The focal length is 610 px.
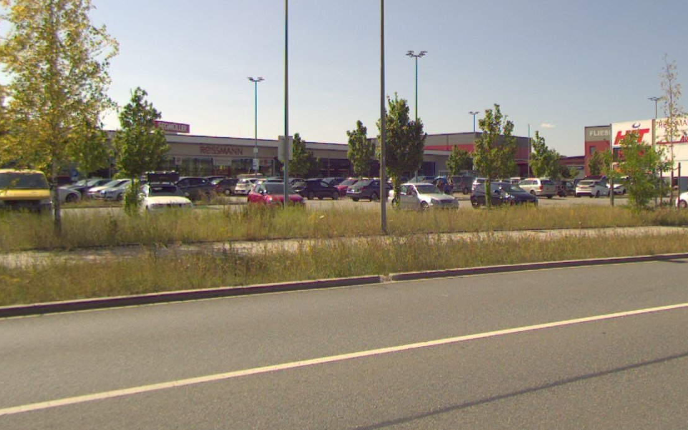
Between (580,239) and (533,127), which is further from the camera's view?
(533,127)

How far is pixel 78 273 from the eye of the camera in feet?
28.3

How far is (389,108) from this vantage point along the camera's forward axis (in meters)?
26.0

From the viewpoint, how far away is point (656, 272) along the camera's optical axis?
1001cm

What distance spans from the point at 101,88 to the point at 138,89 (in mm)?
21956

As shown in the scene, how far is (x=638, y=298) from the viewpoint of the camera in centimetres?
776

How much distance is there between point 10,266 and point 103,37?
27.3 ft

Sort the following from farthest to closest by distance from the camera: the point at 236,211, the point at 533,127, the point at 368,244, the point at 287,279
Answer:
the point at 533,127, the point at 236,211, the point at 368,244, the point at 287,279

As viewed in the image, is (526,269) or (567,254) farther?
(567,254)

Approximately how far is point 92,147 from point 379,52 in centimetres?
2990

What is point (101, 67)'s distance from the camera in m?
15.2

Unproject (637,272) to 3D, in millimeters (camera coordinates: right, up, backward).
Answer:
(4938, -933, -10123)

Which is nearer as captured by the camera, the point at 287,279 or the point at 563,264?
the point at 287,279

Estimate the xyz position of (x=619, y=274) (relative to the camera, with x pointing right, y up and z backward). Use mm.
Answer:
(4512, -941, -9847)

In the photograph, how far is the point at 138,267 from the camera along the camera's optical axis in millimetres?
8743

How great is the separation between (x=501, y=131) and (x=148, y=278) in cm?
2124

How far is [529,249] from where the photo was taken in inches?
481

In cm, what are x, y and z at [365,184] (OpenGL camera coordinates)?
(150, 199, -4139)

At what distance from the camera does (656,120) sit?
2954 cm

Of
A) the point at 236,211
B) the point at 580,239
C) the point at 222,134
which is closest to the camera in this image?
the point at 580,239

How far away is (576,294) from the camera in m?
8.05

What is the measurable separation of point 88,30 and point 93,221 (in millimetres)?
4474

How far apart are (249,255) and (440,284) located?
152 inches
